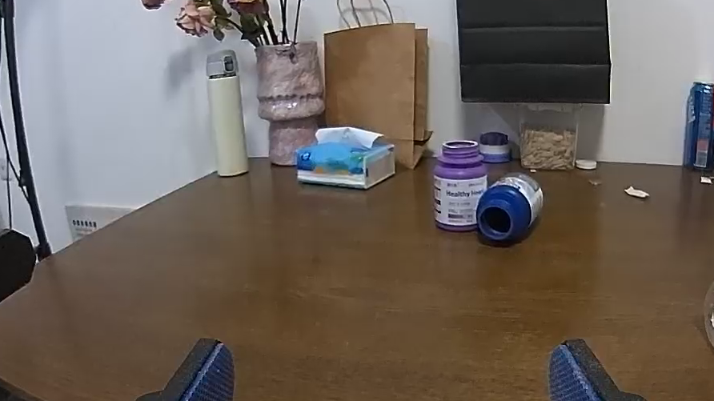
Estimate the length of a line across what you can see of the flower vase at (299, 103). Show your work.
True size ~ 12.5 cm
Edges: (259, 105), (324, 102)
Size in the image = sqrt((324 - 259)**2 + (105 - 102)**2) = 65 px
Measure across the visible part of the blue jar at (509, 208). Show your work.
True size ~ 6.1 cm
Edges: (485, 192), (532, 223)
Size in the image = sqrt((532 - 485)**2 + (223 - 192)**2) = 56 px
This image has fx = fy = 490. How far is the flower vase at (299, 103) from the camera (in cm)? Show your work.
Depth = focal length * true size / size in the image = 490 * 12.5 / 65 = 94.2 cm
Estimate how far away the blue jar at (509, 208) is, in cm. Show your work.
Depth = focal length * true size / size in the image = 490 * 6.1 / 56 = 53.4 cm
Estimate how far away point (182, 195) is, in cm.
78.7
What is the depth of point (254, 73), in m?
1.002
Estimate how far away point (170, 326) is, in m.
0.389
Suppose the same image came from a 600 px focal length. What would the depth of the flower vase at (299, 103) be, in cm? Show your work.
Depth = focal length * true size / size in the image = 600 * 12.5 / 65 = 115.4 cm
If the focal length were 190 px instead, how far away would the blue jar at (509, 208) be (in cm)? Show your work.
Depth = focal length * true size / size in the image = 190 * 6.1 / 56 = 20.7 cm
